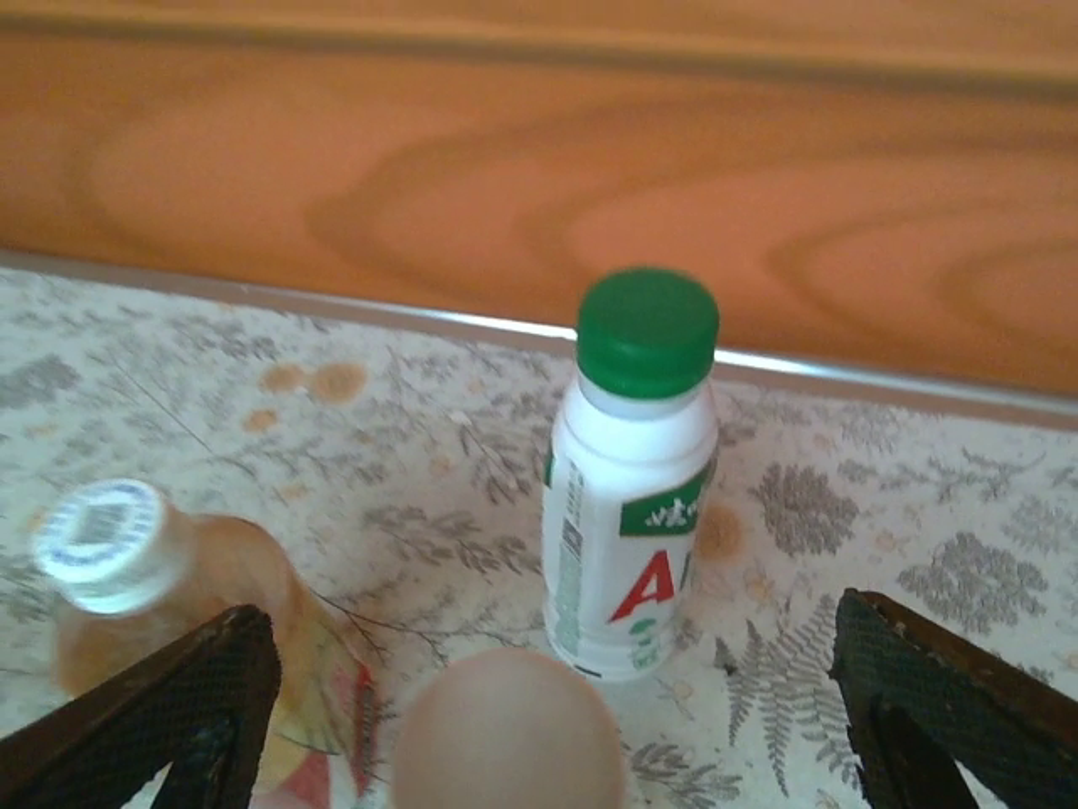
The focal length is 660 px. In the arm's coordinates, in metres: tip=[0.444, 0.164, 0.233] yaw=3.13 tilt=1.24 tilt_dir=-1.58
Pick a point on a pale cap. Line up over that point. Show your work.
Pale cap: pixel (506, 733)
Spot straight below the gripper: (556, 686)
Error right in the image ≈ -0.008 m
Error up in the image ≈ -0.007 m
Image right, in the arm's axes = (cos(yaw), sin(yaw)) = (cos(3.13), sin(3.13)) = (-1.000, 0.012)
Image up, in the arm's axes = (-sin(yaw), cos(yaw)) = (-0.012, -1.000)
Move = error right × image right + error up × image up = -0.008 × (-1.000, 0.012) + (-0.007) × (-0.012, -1.000) = (0.008, 0.007) m
Target = tip + move = (0.444, 0.164) + (0.008, 0.007) = (0.452, 0.171) m
Distance to move = √(0.008² + 0.007²) = 0.011 m
Lined up before moving (within 0.02 m)? 0.011 < 0.02, so yes
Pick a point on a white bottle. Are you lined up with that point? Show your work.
White bottle: pixel (632, 521)
Spot straight below the gripper: (556, 686)
Error right in the image ≈ 0.025 m
Error up in the image ≈ 0.078 m
Image right, in the arm's axes = (cos(yaw), sin(yaw)) = (cos(3.13), sin(3.13)) = (-1.000, 0.012)
Image up, in the arm's axes = (-sin(yaw), cos(yaw)) = (-0.012, -1.000)
Move = error right × image right + error up × image up = 0.025 × (-1.000, 0.012) + 0.078 × (-0.012, -1.000) = (-0.026, -0.078) m
Target = tip + move = (0.444, 0.164) + (-0.026, -0.078) = (0.418, 0.086) m
Distance to move = √((-0.026)² + (-0.078)²) = 0.082 m
Lined up (within 0.02 m)? 0.082 ≥ 0.02, so no
